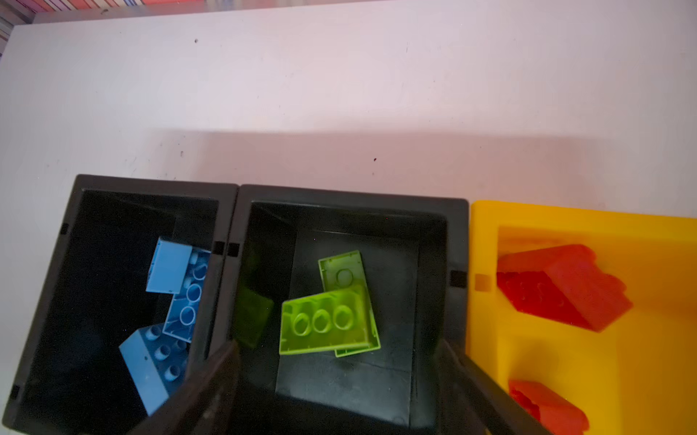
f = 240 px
**Question:** If this photo were printed on clear film and viewed from the back, would the blue brick at (153, 352) be on the left or right of the lime green lego at (325, 322)?
**Answer:** Right.

**Question:** After swapping the blue brick at (153, 352) with the lime green lego at (325, 322), is the lime green lego at (325, 322) on the right or left side of the blue brick at (153, 352), as seen by the camera?
**Answer:** Left.

**Question:** Viewed in portrait after an anticlockwise quarter-turn, does the yellow container at (623, 372) lie toward the top or bottom?
**Answer:** Top.

